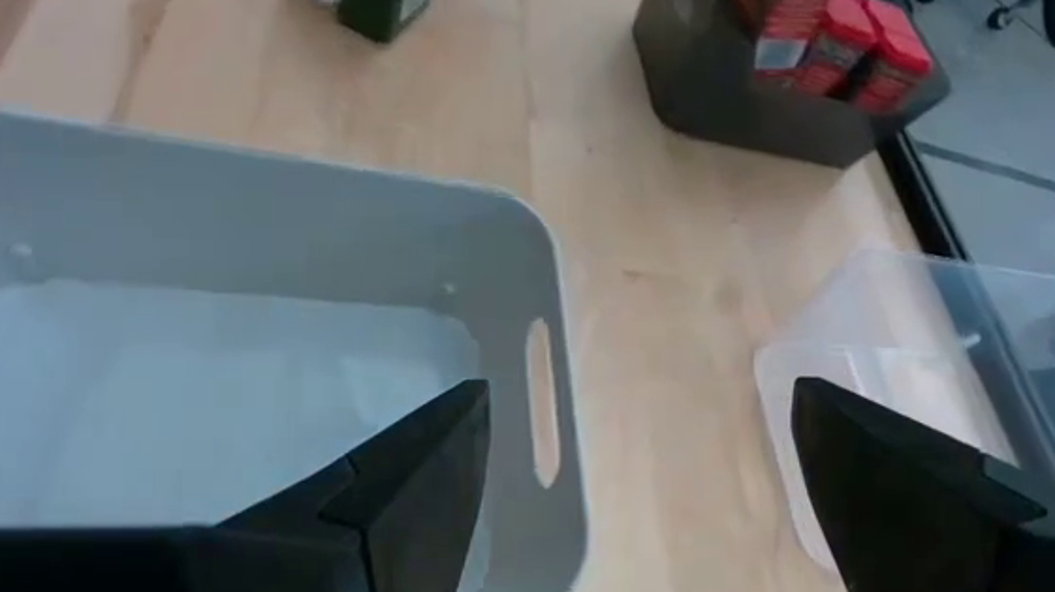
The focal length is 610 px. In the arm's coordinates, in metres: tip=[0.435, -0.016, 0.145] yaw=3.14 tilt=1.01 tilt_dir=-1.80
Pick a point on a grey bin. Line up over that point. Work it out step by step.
Grey bin: pixel (115, 207)
Where the gripper would land: (472, 563)
Gap right in the picture: about -0.136 m
Gap up in the picture: about 0.088 m
Picture right, in the arm's axes = (cos(yaw), sin(yaw)) = (cos(3.14), sin(3.14)) = (-1.000, 0.002)
Picture up, in the arm's axes = (-sin(yaw), cos(yaw)) = (-0.002, -1.000)
Move = gap right * picture right + gap up * picture up = -0.136 * (-1.000, 0.002) + 0.088 * (-0.002, -1.000) = (0.136, -0.088) m
Target = tip + move = (0.435, -0.016) + (0.136, -0.088) = (0.571, -0.104) m
Distance to move = sqrt(0.136^2 + (-0.088)^2) = 0.162 m
Already lined up (within 0.02 m)? 0.162 >= 0.02, so no
